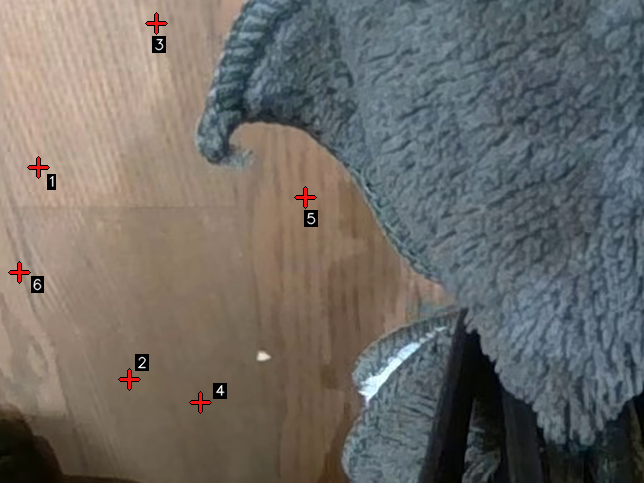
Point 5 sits 0.459 metres from the camera.
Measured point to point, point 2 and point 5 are 0.166 metres apart.
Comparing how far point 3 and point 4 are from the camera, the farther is point 4.
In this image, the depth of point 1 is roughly 0.485 metres.
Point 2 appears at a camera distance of 0.523 metres.
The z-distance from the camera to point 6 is 0.511 metres.
